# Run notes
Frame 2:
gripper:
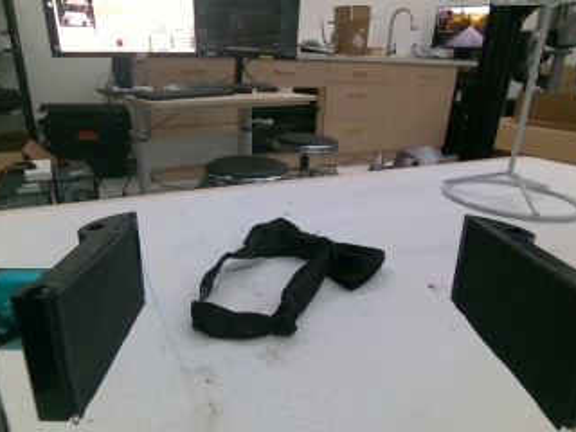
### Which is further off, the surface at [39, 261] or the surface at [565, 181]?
the surface at [565, 181]

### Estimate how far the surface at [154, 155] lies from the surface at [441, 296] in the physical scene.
roughly 1.8 m

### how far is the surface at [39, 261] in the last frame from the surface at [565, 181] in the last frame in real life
roughly 0.6 m

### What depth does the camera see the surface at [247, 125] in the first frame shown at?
roughly 2.1 m

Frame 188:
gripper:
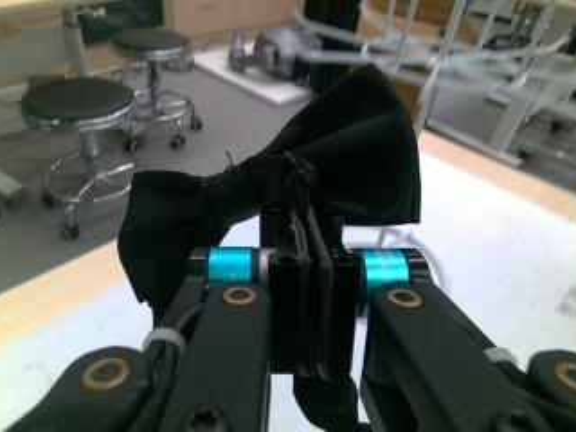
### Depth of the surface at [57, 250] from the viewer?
roughly 1.2 m

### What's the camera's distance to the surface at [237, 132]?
roughly 1.9 m

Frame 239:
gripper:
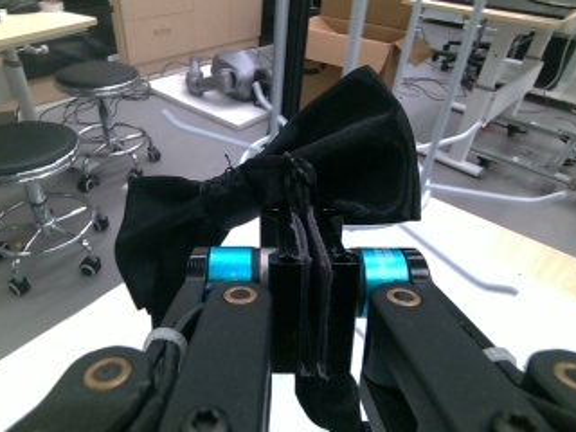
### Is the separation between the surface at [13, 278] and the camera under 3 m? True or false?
true

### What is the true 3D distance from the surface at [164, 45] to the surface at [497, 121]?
roughly 2.2 m

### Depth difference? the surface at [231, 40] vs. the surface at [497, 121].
roughly 0.8 m

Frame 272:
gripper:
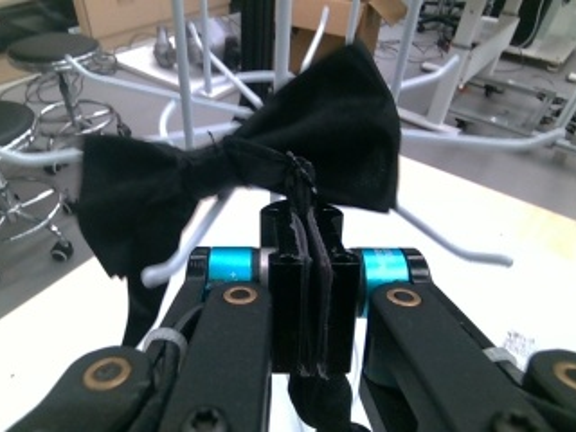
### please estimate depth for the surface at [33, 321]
roughly 0.3 m

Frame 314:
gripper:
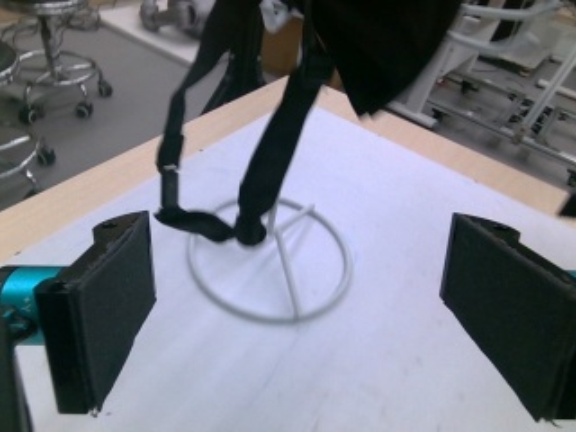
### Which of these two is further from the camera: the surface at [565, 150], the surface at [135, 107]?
the surface at [565, 150]

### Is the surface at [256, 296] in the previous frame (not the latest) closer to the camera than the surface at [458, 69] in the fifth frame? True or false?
true

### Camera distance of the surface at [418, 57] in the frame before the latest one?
roughly 2.9 m

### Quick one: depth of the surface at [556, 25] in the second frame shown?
roughly 1.6 m

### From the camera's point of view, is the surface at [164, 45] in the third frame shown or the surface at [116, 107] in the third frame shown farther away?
the surface at [164, 45] in the third frame shown

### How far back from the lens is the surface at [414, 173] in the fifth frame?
roughly 0.5 m

